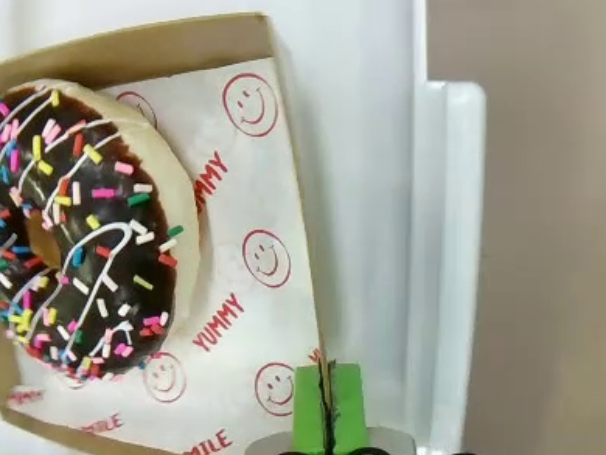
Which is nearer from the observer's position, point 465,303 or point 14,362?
point 465,303

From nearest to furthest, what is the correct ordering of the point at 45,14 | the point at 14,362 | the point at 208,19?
the point at 208,19 → the point at 45,14 → the point at 14,362

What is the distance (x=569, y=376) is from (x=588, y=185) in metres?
0.067

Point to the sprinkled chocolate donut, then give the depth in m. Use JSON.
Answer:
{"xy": [70, 230], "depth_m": 0.151}

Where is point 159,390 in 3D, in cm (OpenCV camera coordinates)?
(-5.2, 5.9, 19.4)

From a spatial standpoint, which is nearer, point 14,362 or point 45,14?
point 45,14

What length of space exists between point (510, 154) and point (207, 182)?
3.73 inches

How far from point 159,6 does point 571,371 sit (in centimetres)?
18.6

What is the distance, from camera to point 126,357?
164mm

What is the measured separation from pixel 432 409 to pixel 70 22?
176mm

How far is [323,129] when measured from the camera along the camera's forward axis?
6.45 inches

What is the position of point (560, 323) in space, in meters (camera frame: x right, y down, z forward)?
(0.086, 0.032, 0.173)

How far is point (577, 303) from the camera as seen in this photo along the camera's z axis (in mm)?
171

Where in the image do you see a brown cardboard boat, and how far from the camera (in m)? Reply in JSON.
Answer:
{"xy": [117, 42], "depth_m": 0.147}

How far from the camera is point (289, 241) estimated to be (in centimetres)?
17.2

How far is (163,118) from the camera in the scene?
0.171 metres

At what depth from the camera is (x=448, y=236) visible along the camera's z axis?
15.2 cm

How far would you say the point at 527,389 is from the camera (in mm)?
181

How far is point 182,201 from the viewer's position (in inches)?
6.32

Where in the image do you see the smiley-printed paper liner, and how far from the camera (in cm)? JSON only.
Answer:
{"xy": [247, 270], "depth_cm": 17.7}
